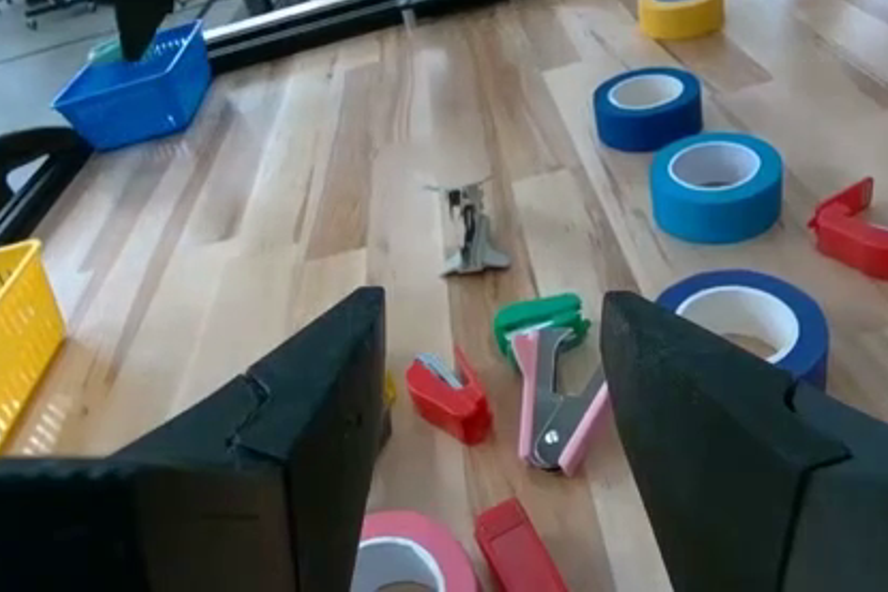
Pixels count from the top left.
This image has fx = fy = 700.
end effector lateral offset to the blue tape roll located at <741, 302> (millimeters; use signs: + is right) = +108
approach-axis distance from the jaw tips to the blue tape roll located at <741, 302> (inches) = 5.6
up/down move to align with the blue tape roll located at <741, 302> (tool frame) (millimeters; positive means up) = -68
